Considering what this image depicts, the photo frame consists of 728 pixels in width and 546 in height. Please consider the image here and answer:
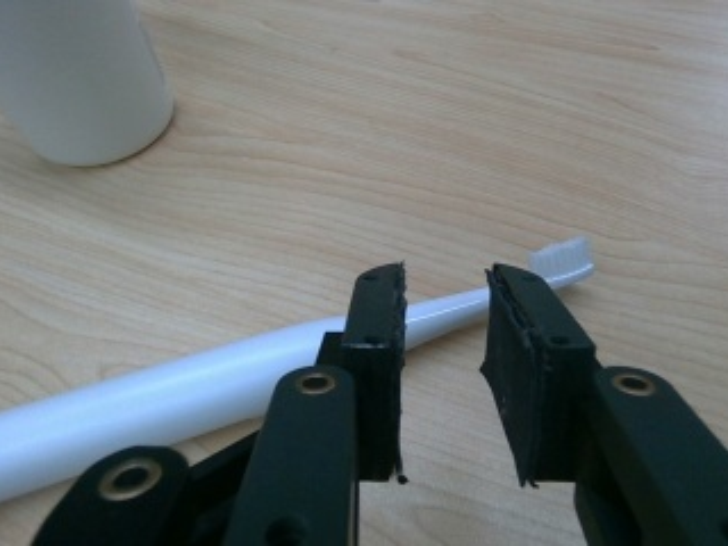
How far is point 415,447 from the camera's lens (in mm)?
155

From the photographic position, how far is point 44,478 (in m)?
0.151

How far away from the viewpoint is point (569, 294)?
18.3cm

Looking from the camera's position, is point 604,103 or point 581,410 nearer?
point 581,410

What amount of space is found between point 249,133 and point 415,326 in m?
0.143

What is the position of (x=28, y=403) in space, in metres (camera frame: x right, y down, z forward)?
(-0.102, 0.040, 0.160)

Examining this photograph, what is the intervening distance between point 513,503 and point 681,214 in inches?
5.62

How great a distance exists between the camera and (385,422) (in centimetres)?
7.7

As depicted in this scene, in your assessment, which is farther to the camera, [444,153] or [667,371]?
[444,153]

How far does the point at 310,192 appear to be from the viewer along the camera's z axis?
224 mm

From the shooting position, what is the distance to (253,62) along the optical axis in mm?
288

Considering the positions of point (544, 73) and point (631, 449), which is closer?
point (631, 449)

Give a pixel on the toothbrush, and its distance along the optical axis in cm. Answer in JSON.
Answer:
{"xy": [151, 399], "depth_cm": 15.4}

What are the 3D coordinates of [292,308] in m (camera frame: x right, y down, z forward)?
(-0.026, 0.013, 0.190)

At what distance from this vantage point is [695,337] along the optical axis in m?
0.167

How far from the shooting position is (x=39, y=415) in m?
0.153

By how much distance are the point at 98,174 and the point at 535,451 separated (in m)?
0.236

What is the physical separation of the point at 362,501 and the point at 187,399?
0.201ft
